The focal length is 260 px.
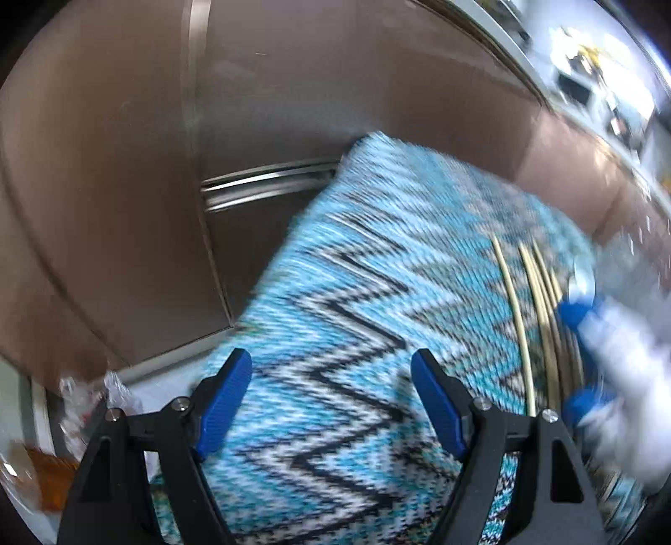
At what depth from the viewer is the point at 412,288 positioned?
0.16m

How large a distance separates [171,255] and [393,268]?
0.30 m

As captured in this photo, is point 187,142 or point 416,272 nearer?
point 416,272

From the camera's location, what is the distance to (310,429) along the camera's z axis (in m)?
0.10

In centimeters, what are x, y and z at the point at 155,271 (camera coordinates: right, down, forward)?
(-25.7, -1.6, 31.1)

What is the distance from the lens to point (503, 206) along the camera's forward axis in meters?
0.28

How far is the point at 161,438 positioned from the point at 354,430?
0.262 ft

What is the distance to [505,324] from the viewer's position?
155 millimetres

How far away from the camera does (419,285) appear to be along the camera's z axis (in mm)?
167

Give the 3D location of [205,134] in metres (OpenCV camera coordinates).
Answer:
(-0.142, -0.166, 0.228)

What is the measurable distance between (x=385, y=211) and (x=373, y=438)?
17.8cm

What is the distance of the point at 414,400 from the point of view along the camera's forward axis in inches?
4.48

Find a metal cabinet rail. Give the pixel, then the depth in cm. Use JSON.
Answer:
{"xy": [269, 185], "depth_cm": 33.0}

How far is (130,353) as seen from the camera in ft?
1.24

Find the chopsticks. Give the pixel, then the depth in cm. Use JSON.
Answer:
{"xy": [520, 331], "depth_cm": 14.9}

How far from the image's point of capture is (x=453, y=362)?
0.13 meters

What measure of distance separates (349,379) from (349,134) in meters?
0.35

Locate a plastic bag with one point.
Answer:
(84, 403)

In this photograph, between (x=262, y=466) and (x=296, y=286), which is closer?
(x=262, y=466)

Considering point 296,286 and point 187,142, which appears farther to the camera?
point 187,142
